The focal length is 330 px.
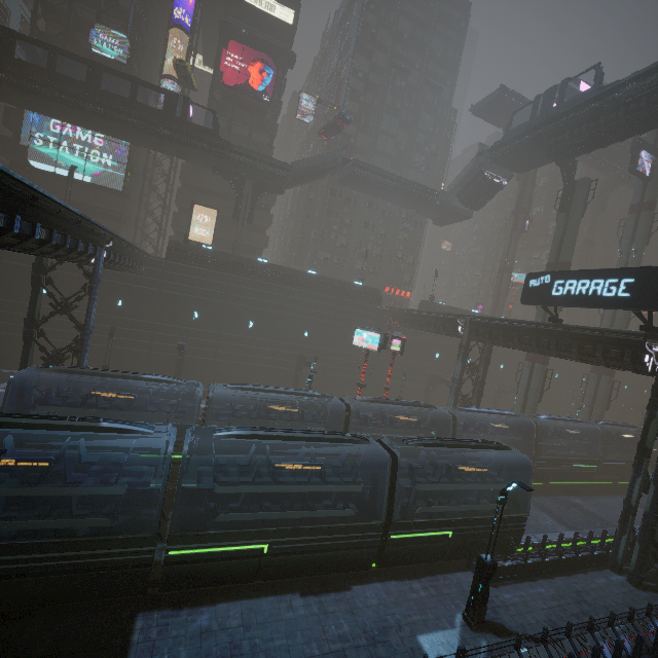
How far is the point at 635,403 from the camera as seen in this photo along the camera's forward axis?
56281mm

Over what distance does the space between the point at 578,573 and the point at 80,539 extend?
21213mm

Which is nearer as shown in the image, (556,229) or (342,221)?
(556,229)

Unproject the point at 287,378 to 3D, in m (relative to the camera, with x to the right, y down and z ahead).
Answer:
(-4.67, 5.59, 36.91)

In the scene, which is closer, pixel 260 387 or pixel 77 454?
pixel 77 454

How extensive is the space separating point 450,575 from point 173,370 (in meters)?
28.6

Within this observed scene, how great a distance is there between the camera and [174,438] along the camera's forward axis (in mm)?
11328

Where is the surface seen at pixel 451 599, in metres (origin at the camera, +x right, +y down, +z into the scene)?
(4.81, 10.61, 12.88)

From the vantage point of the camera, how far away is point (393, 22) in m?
47.8

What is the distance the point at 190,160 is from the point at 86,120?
910 centimetres

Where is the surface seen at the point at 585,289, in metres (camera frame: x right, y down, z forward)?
(13.58, -2.10, 17.42)

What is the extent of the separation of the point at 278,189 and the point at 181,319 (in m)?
18.0

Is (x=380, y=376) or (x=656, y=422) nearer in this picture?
(x=656, y=422)

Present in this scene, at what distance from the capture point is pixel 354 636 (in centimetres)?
1062

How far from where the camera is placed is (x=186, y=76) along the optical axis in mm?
35281

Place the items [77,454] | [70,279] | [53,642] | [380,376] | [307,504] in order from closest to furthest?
[53,642] < [77,454] < [307,504] < [70,279] < [380,376]

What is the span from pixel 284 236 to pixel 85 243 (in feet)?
142

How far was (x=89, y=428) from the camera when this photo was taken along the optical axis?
10.3m

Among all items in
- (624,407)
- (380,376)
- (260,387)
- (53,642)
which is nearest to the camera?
(53,642)

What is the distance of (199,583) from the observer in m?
11.2

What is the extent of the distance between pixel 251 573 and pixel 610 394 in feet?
134

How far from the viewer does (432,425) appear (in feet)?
76.0

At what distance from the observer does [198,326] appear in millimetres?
33125
